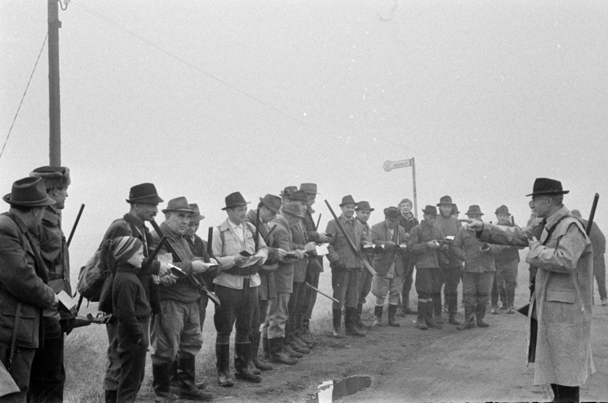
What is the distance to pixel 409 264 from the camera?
1262cm

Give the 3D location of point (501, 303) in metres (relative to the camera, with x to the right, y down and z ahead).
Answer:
(4.87, 2.51, 14.49)

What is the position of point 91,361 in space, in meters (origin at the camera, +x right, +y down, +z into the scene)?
(-3.38, 2.54, 9.34)

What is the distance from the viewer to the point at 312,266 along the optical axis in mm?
9727

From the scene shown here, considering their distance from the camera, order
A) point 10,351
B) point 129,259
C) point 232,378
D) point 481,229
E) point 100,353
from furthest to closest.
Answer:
1. point 100,353
2. point 232,378
3. point 481,229
4. point 129,259
5. point 10,351

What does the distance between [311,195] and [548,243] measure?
16.4 feet

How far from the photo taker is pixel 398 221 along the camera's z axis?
12.2 meters

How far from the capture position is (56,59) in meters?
8.38

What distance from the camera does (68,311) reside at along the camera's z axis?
5.04m

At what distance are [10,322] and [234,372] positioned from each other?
3708 millimetres

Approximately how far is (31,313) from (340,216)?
23.2ft

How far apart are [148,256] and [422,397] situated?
3.30 m

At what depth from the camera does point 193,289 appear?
21.1 ft

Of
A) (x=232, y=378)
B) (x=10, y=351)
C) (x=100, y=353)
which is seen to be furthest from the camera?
(x=100, y=353)

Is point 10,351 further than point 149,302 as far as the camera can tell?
No

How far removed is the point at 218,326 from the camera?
7156 millimetres

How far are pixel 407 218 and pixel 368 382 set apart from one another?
633cm

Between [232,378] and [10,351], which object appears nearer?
[10,351]

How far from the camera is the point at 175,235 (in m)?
6.55

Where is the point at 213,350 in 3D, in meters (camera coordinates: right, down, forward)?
(-1.46, 2.40, 9.48)

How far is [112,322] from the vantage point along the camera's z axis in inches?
212

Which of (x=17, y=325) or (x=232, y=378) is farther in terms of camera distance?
(x=232, y=378)

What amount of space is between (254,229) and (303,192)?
169 centimetres
